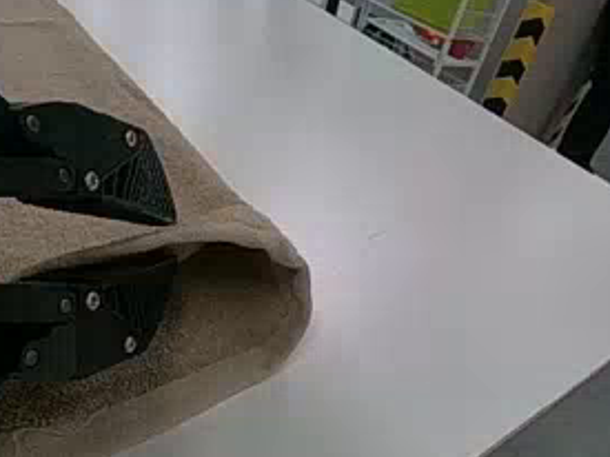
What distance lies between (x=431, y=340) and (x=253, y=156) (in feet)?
0.604

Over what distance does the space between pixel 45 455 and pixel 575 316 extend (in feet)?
0.911

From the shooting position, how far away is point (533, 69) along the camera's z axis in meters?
2.336

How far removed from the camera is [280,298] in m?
0.226

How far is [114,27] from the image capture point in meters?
0.493

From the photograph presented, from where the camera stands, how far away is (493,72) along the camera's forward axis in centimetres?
224.2

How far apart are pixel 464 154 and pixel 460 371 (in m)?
0.264

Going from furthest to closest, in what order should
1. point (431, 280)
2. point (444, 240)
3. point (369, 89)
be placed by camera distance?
point (369, 89), point (444, 240), point (431, 280)

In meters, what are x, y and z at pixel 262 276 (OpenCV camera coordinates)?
(-0.020, 0.023, 0.233)

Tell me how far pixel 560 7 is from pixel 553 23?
0.229ft

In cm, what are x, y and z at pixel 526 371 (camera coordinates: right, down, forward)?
(11.3, 7.3, 23.6)

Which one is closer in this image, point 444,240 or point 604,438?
point 444,240

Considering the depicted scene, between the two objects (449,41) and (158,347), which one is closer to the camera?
(158,347)

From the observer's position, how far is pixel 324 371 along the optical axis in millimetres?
211

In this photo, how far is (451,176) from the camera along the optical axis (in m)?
0.395

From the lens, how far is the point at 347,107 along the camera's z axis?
464 millimetres

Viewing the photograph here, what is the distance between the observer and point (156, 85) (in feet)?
1.339

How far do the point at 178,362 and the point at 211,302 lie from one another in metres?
0.033

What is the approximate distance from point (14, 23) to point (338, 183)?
12.30 inches

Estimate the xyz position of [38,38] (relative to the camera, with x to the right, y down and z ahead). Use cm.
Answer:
(-21.6, -15.5, 41.0)

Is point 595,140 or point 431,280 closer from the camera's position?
point 431,280

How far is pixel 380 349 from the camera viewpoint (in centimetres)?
22.8

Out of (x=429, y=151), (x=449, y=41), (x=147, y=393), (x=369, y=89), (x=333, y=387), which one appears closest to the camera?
(x=147, y=393)
